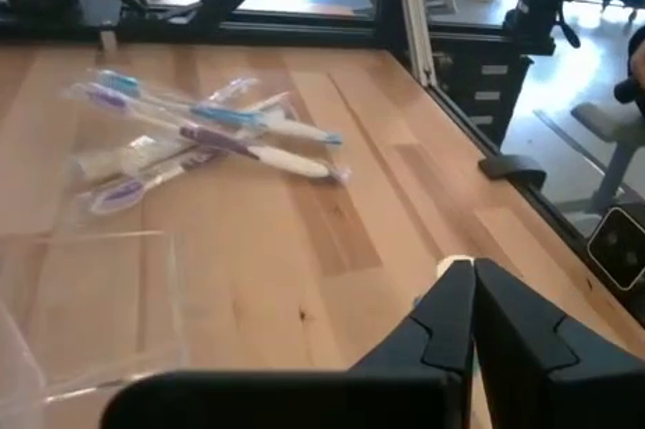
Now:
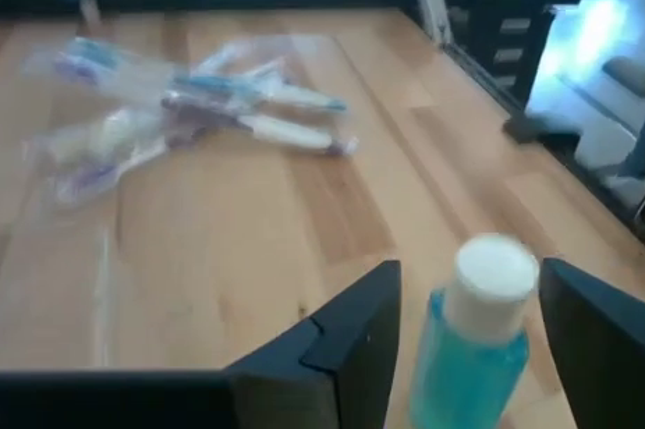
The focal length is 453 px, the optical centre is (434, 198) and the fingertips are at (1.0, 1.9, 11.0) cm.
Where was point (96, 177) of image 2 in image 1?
[124, 193]
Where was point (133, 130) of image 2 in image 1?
[155, 154]
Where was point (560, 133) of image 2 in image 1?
[527, 172]
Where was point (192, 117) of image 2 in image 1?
[206, 145]
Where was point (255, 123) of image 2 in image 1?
[261, 152]
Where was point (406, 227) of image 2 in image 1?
[390, 248]
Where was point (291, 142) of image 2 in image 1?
[293, 171]
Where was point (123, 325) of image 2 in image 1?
[153, 321]
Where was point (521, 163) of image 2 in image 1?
[491, 198]
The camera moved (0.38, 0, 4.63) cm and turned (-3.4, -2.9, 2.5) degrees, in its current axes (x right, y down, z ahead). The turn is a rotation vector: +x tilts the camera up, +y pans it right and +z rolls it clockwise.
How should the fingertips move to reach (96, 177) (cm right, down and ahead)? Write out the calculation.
Same point in image 1: (124, 193)
Lens distortion: small
Corrected for the turn = (124, 193) rotated by (3.4, 2.9, -2.5) degrees = (156, 179)
Parallax in x = 156 - 96 = 60 px
Pixels from centre = 156 - 434 = -278 px
Depth = (focal length * move right - pixels from centre * move ahead) / parallax = (453 * 0.38 - (-278) * 4.63) / 60 = (172.14 - (-1287.14)) / 60 = 1459.28 / 60 = 24.3 cm
Right of the camera ~ -18.4 cm
Down from the camera ~ -1.1 cm
From the fingertips = (right, down, depth) - fingertips = (-18.4, -1.1, 24.3) - (1.0, 1.9, 11.0) = (-19.4, -3.0, 13.3) cm
Between the fingers? no
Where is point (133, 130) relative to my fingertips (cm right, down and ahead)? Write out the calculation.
Same point in image 1: (155, 154)
Lens distortion: small
Corrected for the turn = (155, 154) rotated by (3.4, 2.9, -2.5) degrees = (182, 140)
Parallax in x = 182 - 133 = 49 px
Pixels from centre = 182 - 434 = -252 px
Depth = (focal length * move right - pixels from centre * move ahead) / parallax = (453 * 0.38 - (-252) * 4.63) / 49 = (172.14 - (-1166.76)) / 49 = 1338.9 / 49 = 27.3 cm
Right of the camera ~ -18.4 cm
Down from the camera ~ -4.1 cm
From the fingertips = (right, down, depth) - fingertips = (-18.4, -4.1, 27.3) - (1.0, 1.9, 11.0) = (-19.4, -6.0, 16.3) cm
Between the fingers? no
